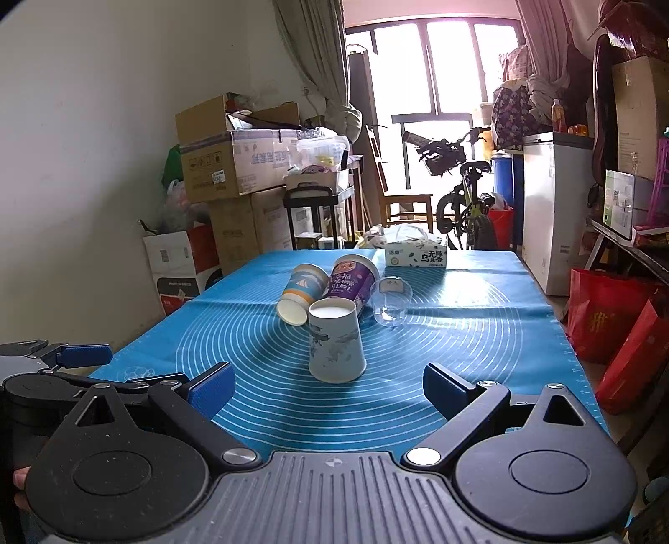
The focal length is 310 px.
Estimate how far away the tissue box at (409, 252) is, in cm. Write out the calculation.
True size ≈ 12.8 cm
Opposite edges: (385, 252), (446, 254)
Size in the image = √((446 − 385)² + (254 − 252)²) = 61 px
Depth = focal length × true size / size in the image = 310 × 12.8 / 61 = 65.0 cm
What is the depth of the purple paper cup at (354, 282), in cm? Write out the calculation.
True size ≈ 6.2 cm
Opposite edges: (332, 272), (370, 290)
Size in the image = √((370 − 332)² + (290 − 272)²) = 42 px
Depth = focal length × true size / size in the image = 310 × 6.2 / 42 = 45.8 cm
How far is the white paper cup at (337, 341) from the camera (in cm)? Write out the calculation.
True size ≈ 9.5 cm
Opposite edges: (337, 297), (337, 383)
Size in the image = 383 − 297 = 86 px
Depth = focal length × true size / size in the image = 310 × 9.5 / 86 = 34.2 cm
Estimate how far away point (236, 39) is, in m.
1.581
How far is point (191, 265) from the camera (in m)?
1.190
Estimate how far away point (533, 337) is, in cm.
35.1
